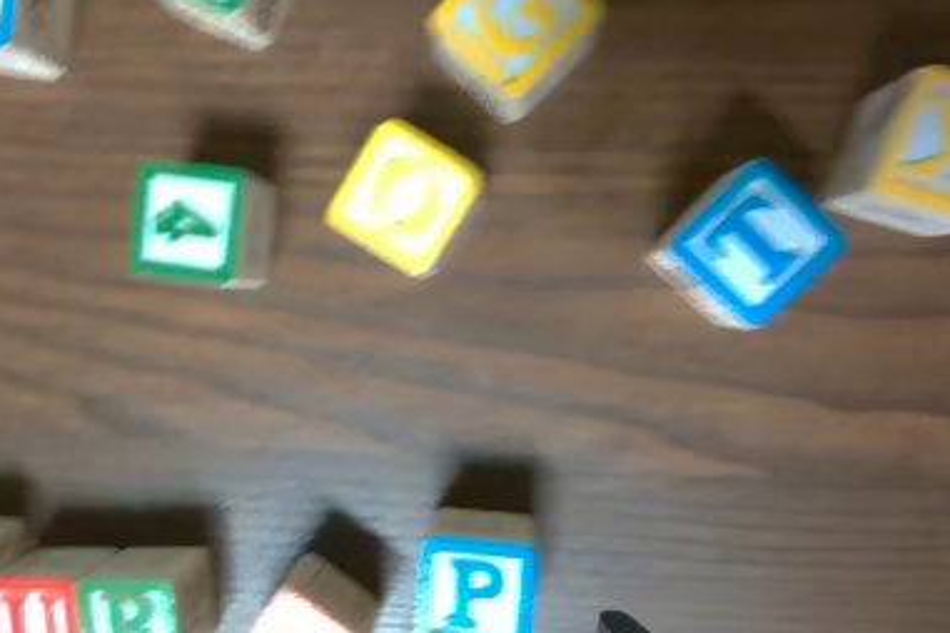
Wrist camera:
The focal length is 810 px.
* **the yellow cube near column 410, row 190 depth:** 8.1 inches.
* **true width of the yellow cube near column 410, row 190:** 1.2 inches.
